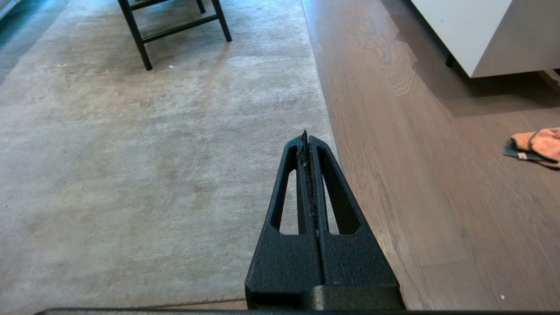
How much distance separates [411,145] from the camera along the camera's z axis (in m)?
0.94

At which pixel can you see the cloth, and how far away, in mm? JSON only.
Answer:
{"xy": [540, 146], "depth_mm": 847}

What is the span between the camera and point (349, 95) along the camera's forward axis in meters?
1.10

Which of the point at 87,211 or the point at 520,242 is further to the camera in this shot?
the point at 87,211

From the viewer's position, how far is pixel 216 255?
2.490ft

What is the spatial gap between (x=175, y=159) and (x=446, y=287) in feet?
2.84

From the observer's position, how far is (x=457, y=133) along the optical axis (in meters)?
0.95

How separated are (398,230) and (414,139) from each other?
1.119ft

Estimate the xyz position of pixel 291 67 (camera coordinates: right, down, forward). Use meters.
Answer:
(0.047, -0.386, 1.236)

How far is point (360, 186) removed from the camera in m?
0.86

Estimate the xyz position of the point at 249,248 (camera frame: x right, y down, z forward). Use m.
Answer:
(-0.084, 0.246, 0.764)

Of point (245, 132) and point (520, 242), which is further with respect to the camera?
point (245, 132)

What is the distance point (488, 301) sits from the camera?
0.65 m

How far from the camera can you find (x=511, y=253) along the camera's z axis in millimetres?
703

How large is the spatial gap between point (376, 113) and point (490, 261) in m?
0.56

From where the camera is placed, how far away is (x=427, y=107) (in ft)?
3.40

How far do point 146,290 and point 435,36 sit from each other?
1.51 metres

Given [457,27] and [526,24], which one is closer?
[526,24]
